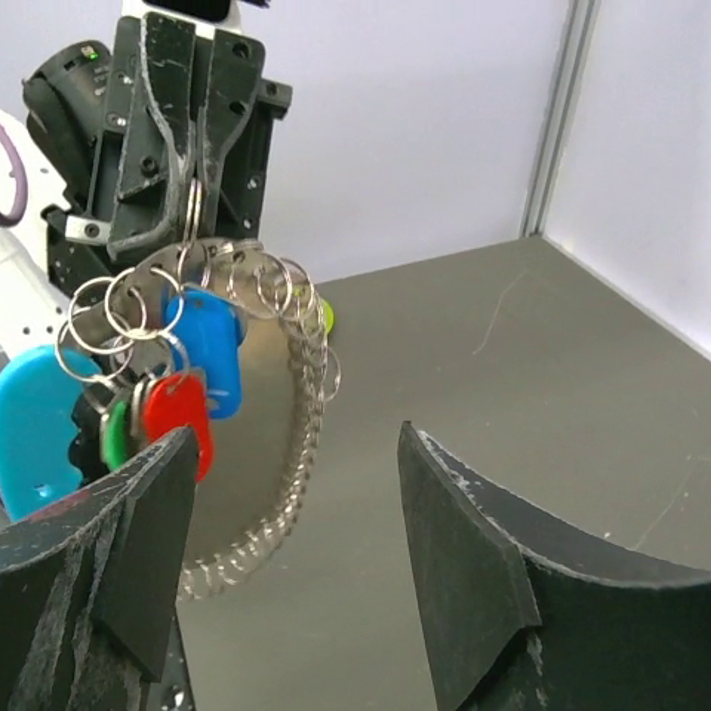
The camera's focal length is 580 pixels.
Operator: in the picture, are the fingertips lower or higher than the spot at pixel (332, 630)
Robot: Higher.
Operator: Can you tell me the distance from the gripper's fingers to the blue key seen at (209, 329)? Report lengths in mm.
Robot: Approximately 44 mm.
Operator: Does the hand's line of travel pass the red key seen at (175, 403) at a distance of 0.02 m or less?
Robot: No.
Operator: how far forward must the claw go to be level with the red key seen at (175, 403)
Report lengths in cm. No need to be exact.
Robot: Approximately 2 cm.
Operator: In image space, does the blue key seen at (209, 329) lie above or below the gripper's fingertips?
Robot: Above.
